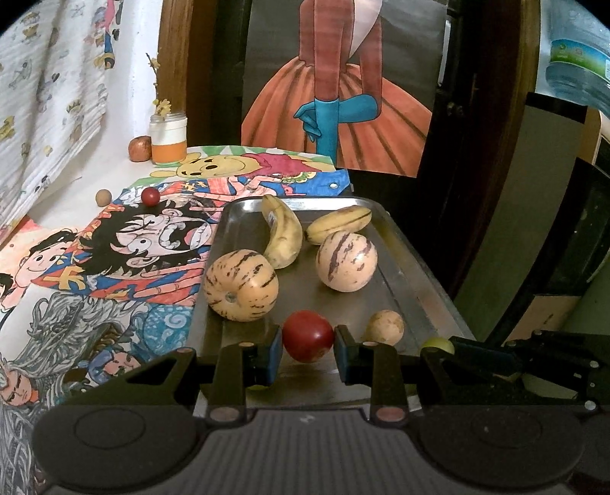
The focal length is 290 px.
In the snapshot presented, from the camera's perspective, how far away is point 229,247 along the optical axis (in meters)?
0.277

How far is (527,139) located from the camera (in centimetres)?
50.9

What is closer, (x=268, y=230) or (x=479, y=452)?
(x=479, y=452)

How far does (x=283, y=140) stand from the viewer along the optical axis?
2.634 ft

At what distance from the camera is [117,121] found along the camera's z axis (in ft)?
1.514

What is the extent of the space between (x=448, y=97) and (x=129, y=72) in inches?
36.17

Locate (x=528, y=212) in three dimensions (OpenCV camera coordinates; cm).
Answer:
(55.2, -12.8, 53.7)

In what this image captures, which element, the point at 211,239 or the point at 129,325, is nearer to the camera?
the point at 129,325

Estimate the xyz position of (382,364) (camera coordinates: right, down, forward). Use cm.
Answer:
(2.4, 3.3, 8.5)

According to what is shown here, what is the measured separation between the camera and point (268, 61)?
2.141 feet

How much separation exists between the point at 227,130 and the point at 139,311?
0.738 m

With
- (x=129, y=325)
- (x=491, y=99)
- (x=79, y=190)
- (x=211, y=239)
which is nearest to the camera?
(x=129, y=325)

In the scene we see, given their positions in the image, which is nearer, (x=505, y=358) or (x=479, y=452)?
(x=479, y=452)

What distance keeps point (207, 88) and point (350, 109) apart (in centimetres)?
42.3

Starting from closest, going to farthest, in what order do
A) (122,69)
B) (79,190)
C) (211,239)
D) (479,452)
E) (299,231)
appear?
(479,452), (299,231), (211,239), (79,190), (122,69)

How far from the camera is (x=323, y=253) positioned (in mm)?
223

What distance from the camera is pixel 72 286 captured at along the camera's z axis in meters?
0.199

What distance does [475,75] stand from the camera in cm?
64.3

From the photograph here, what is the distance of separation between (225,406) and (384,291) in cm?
20.4

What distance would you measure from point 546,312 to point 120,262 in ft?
2.670

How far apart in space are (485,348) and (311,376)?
11.6cm

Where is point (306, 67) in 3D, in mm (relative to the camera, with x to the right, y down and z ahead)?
(-2, -565, 671)

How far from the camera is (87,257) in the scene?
9.48 inches
